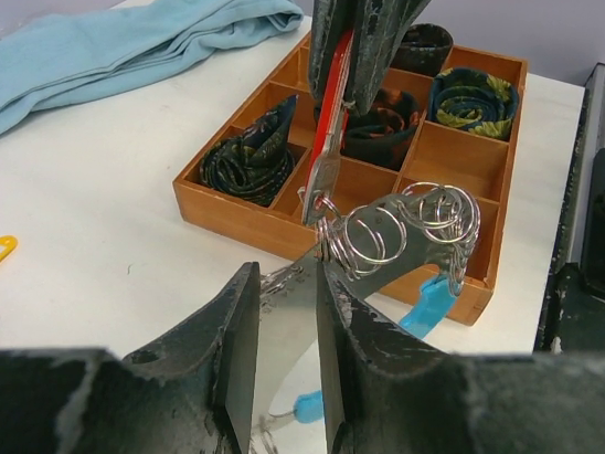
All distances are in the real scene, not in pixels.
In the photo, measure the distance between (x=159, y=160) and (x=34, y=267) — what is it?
0.512 feet

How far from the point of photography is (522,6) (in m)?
0.581

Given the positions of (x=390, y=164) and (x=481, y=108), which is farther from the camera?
(x=481, y=108)

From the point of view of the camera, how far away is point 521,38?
1.999 feet

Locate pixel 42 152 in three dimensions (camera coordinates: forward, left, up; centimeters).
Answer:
(44.7, 27.7, 7.9)

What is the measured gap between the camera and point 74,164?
43.8 cm

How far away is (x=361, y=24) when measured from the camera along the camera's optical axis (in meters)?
0.097

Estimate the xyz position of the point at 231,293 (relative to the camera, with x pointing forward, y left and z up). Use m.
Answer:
(0.113, 0.019, -0.017)

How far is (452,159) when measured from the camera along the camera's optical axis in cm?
42.7

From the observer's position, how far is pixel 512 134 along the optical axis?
40.8cm

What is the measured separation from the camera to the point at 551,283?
0.359m

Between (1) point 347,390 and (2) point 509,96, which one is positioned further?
(2) point 509,96

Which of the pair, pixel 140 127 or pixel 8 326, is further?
pixel 140 127

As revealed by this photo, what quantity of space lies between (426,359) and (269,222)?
274 mm

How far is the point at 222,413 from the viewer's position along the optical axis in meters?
0.068

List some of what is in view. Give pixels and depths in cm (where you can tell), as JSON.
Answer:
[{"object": "red-tagged key", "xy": [328, 116], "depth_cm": 11.1}, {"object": "keyring", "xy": [397, 232]}]

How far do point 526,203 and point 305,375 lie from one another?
273 millimetres

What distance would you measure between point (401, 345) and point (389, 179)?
30.3cm
